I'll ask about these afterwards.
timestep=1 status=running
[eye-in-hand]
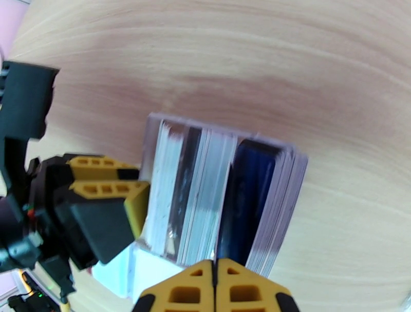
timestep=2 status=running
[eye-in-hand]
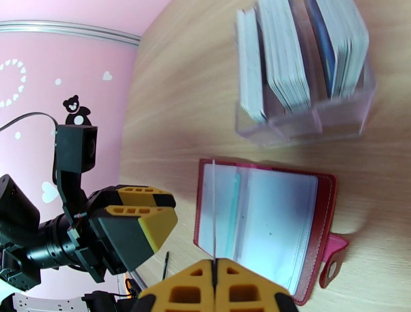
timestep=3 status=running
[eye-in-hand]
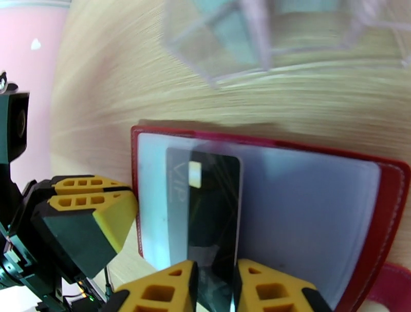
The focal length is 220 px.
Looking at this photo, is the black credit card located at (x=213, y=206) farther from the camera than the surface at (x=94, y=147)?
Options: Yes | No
No
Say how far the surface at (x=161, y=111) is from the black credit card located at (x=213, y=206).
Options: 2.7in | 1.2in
2.7in
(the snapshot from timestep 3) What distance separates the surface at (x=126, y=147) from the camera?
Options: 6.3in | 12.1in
6.3in
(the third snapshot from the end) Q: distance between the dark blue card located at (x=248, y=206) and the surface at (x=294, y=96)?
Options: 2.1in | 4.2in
4.2in
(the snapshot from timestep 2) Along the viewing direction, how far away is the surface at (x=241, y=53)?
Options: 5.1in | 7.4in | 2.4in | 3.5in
5.1in
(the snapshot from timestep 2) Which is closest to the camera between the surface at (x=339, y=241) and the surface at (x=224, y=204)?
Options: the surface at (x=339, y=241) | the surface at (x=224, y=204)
the surface at (x=339, y=241)
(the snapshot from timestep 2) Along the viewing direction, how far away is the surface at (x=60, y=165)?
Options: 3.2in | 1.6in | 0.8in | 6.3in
6.3in
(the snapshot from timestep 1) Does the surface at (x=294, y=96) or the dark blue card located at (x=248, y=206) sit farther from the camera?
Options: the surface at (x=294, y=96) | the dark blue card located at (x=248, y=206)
the surface at (x=294, y=96)
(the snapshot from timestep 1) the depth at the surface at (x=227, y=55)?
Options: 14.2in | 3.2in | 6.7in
6.7in
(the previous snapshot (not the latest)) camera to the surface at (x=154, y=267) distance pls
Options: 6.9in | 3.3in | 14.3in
14.3in
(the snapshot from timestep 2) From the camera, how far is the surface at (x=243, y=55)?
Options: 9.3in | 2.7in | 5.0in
5.0in
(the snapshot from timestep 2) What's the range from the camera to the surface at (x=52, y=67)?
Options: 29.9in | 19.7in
19.7in
